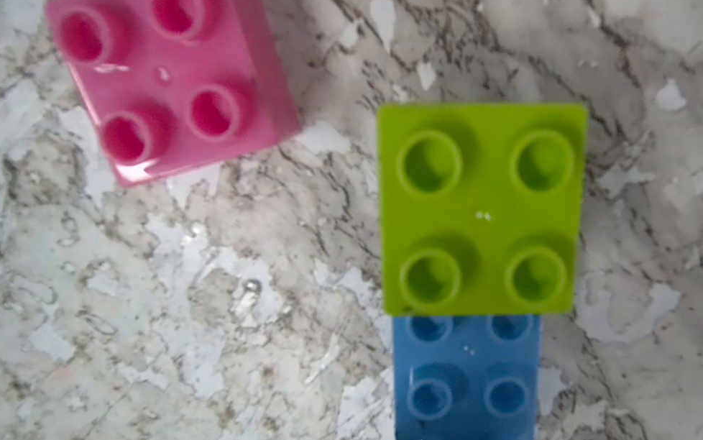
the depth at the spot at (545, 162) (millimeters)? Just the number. 68
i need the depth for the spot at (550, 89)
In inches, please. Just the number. 4.0
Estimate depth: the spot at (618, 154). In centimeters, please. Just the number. 10.3
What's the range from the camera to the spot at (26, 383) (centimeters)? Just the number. 13.7
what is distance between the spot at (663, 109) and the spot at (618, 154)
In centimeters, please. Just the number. 1.3
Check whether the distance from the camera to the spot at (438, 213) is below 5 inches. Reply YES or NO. YES
